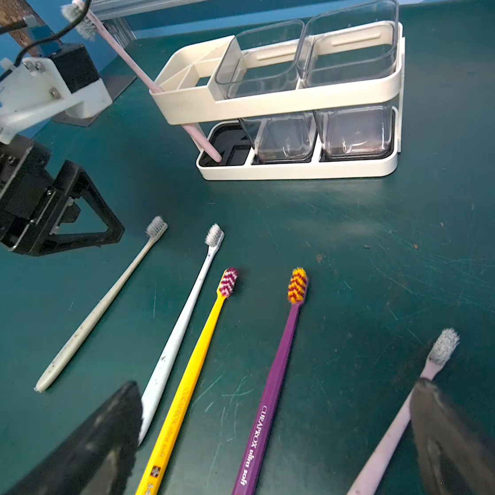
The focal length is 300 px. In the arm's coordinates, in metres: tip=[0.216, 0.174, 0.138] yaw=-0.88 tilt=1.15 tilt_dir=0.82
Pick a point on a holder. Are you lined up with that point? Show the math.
Holder: at (303, 103)
Spot straight below the gripper: (326, 441)
Gap right in the image ≈ 0.017 m (as if seen from straight overhead; perspective puts the point's pixel left of the landing spot)
Gap up in the image ≈ 0.215 m
Image right, in the arm's axes = (cos(yaw), sin(yaw)) = (cos(-0.88), sin(-0.88)) = (0.637, -0.771)
Image up, in the arm's axes = (-sin(yaw), cos(yaw)) = (0.771, 0.637)
Move = gap right · image right + gap up · image up = 0.017 · (0.637, -0.771) + 0.215 · (0.771, 0.637) = (0.177, 0.124) m
Goal = tip + move = (0.216, 0.174) + (0.177, 0.124) = (0.393, 0.298) m
Length of the move = √(0.177² + 0.124²) = 0.216 m
Lined up (within 0.02 m)? 0.216 ≥ 0.02, so no
